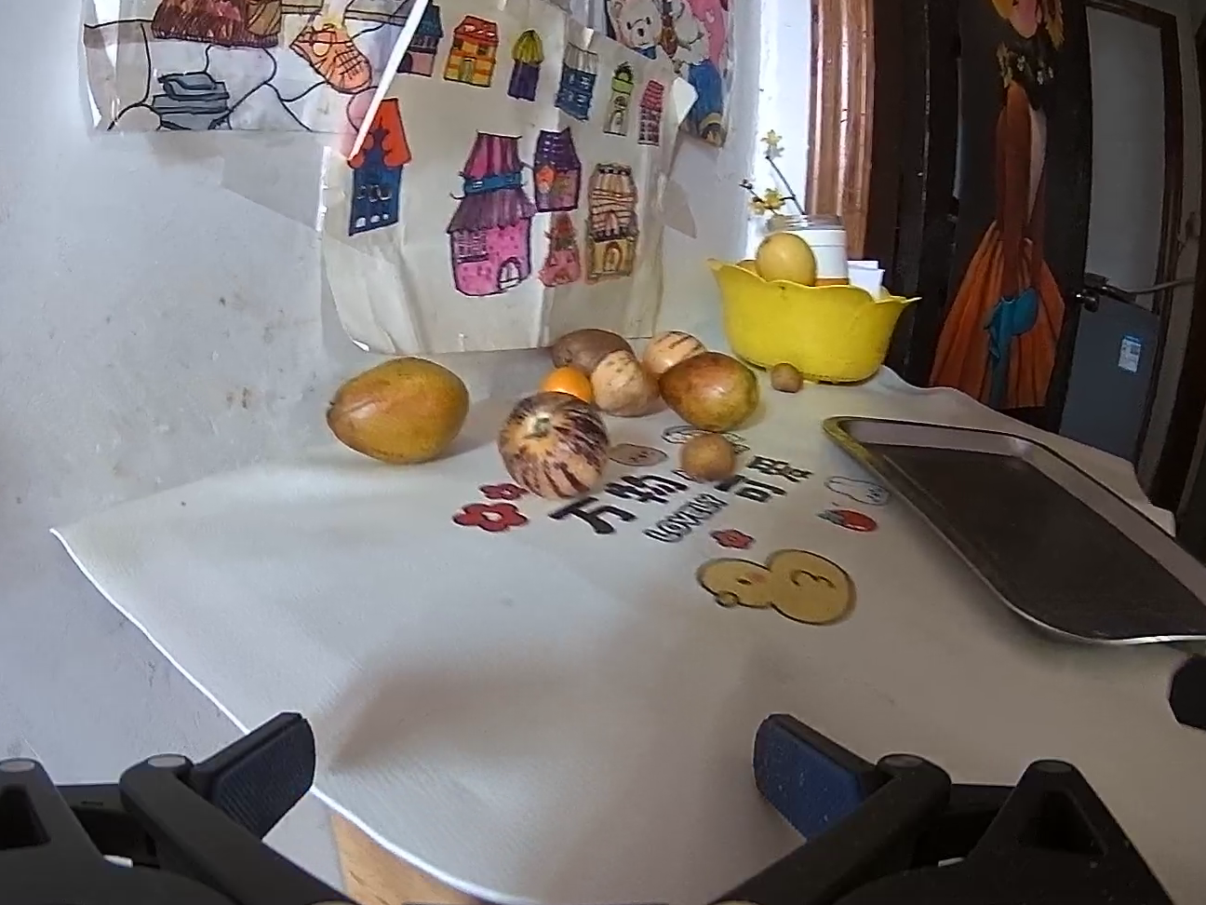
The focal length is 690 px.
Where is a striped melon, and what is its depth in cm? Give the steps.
Location: (554, 445)
Edges: (504, 422), (605, 467)
Size in the image = √((605 − 504)² + (467 − 422)²) = 111 px
Actual size ≈ 5.1 cm
Depth = focal length × actual size ÷ size in the image = 690 × 5.1 ÷ 111 = 31.7 cm
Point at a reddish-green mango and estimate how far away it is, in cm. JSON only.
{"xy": [707, 392], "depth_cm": 41.7}
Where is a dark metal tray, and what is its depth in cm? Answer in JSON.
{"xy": [1031, 522], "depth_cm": 33.2}
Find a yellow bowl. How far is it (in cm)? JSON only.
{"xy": [808, 322], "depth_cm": 56.5}
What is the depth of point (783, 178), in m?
0.64
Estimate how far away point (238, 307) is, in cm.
30.7
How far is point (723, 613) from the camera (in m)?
0.23
